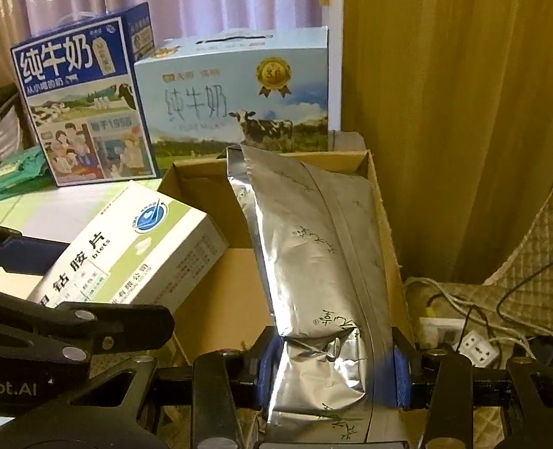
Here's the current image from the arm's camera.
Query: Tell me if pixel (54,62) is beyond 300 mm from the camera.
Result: yep
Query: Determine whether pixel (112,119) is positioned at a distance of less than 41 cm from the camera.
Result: nope
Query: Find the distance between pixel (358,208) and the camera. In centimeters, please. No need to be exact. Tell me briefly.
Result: The range from the camera to pixel (358,208) is 14 cm.
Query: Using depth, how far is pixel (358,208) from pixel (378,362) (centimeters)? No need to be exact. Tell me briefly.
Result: The 3D distance between pixel (358,208) and pixel (378,362) comes to 6 cm.
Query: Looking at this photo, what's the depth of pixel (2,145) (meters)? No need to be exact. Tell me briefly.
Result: Seen from the camera, pixel (2,145) lies at a depth of 1.33 m.
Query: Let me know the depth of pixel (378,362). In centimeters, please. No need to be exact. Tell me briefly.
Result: Pixel (378,362) has a depth from the camera of 10 cm.
